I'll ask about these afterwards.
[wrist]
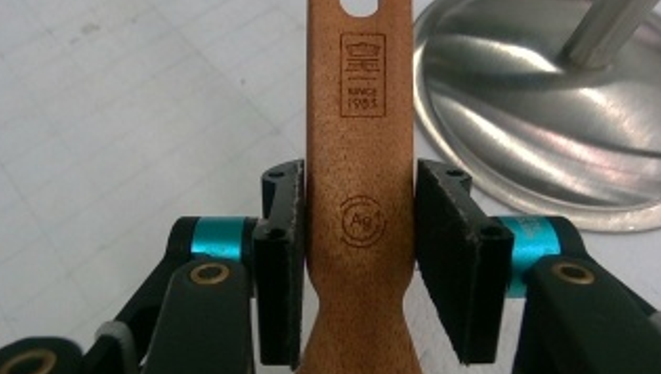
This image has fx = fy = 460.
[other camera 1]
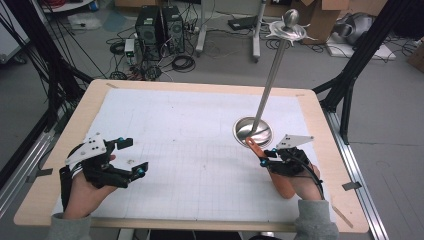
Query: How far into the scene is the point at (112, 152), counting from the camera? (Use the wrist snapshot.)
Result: The depth is 18.4 cm.
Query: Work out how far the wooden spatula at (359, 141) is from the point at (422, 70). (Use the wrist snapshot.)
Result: Best guess: 13.0 cm.
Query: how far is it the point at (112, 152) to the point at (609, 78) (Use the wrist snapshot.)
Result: Roughly 21.4 cm in a straight line.
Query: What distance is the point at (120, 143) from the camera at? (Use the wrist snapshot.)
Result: About 18.6 cm.
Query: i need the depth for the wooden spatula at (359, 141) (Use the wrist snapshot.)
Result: Maybe 9.0 cm.
